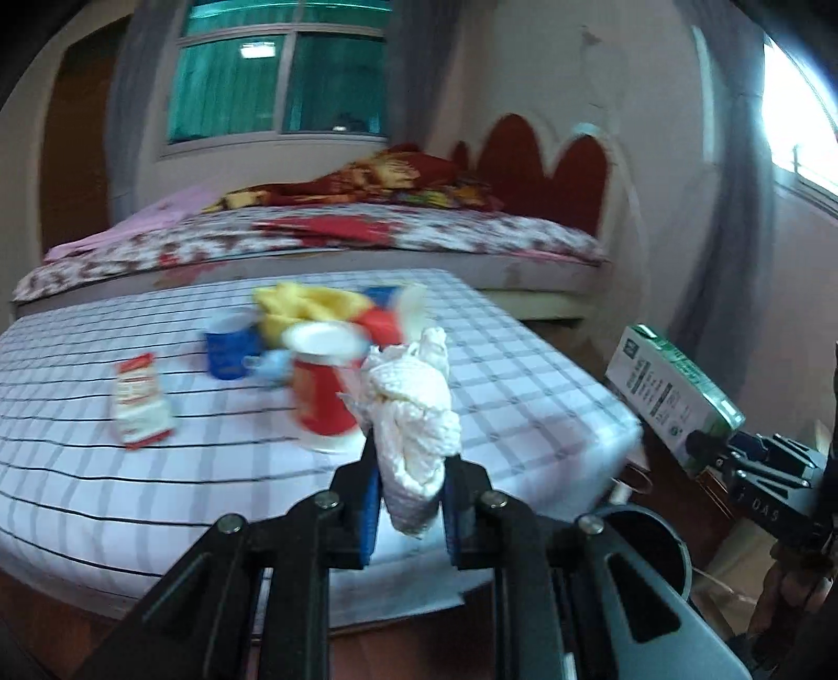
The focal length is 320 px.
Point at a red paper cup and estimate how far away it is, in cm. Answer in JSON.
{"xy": [330, 350], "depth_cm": 20.2}
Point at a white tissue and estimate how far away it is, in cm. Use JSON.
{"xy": [403, 395], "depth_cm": 10.7}
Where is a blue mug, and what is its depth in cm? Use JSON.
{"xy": [231, 333], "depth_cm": 27.1}
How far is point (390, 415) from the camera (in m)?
0.10
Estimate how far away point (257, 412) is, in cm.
25.7
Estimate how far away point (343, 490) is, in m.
0.09
